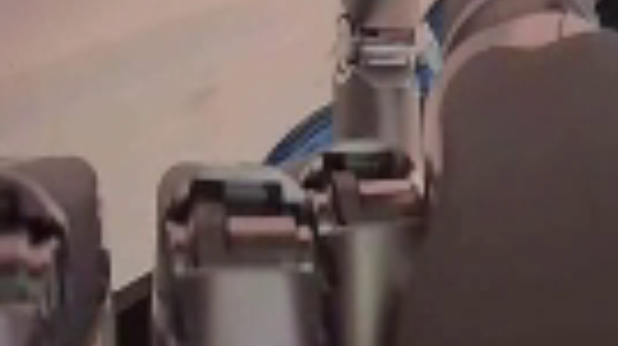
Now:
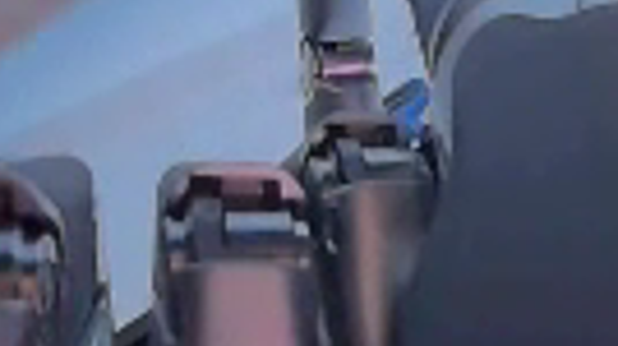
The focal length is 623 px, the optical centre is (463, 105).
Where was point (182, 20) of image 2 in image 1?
[72, 10]
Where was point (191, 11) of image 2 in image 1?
[82, 1]
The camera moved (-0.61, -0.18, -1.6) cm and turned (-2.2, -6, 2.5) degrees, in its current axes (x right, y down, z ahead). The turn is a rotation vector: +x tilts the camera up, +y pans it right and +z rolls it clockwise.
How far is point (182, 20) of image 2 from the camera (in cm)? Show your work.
Same point in image 1: (72, 10)
Lens distortion: too large to triangulate
Estimated depth ≈ 16.3 cm
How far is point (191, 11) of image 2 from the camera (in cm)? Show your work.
Same point in image 1: (82, 1)
Lens distortion: too large to triangulate
Estimated depth ≈ 16.3 cm
